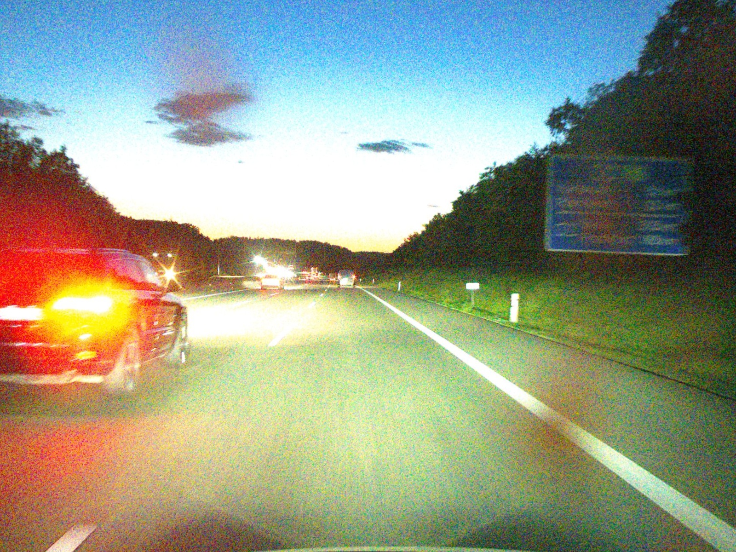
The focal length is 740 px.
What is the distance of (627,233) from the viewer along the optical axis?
24.3 meters

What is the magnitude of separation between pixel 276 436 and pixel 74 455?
180cm

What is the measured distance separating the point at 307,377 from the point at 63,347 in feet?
15.5

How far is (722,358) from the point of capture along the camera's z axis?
15514 mm

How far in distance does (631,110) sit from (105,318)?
25385 mm

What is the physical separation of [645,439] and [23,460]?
5609 mm

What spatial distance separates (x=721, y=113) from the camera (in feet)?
81.6

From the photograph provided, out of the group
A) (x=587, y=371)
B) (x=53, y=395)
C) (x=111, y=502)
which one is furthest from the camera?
(x=587, y=371)

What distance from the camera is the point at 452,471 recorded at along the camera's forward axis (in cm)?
580

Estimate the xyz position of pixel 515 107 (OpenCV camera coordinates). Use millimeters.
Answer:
(4836, -5269, 24390)

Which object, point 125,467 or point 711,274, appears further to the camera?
point 711,274

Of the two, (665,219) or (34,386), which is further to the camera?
(665,219)

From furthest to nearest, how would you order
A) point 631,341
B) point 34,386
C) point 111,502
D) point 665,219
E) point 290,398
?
point 665,219 > point 631,341 > point 290,398 > point 34,386 > point 111,502

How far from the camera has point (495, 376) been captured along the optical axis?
11561mm

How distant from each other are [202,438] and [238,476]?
1.34m

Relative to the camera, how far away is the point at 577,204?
24.4m

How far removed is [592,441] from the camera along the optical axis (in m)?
7.07

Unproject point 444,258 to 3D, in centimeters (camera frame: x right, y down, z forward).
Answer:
(766, -167, 7418)

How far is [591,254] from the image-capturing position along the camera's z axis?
3029 cm

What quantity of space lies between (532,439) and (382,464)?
1863 millimetres

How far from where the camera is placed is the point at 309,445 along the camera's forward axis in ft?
22.1

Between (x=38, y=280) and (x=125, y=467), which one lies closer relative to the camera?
(x=125, y=467)

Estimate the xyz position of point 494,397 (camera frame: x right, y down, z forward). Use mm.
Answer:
(1615, 1476, 9510)
